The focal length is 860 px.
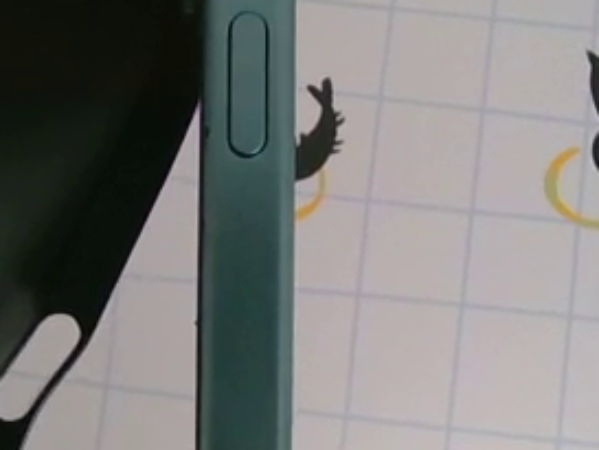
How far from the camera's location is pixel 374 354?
60.2 centimetres

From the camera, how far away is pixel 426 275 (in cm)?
61.4

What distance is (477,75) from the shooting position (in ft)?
2.098

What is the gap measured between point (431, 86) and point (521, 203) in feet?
0.345

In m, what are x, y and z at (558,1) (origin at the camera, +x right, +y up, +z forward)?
(0.189, 0.164, 0.655)

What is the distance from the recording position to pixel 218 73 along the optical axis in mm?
73

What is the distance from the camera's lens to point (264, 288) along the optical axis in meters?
0.075

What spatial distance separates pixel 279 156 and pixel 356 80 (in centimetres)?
56.3

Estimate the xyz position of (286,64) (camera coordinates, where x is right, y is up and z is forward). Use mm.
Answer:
(-1, 14, 75)

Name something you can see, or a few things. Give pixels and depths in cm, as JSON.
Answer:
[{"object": "teal phone", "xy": [246, 161], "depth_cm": 7.4}]

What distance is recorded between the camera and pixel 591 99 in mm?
648

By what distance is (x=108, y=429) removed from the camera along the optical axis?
56.9 cm

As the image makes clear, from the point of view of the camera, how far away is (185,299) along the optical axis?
0.587 meters
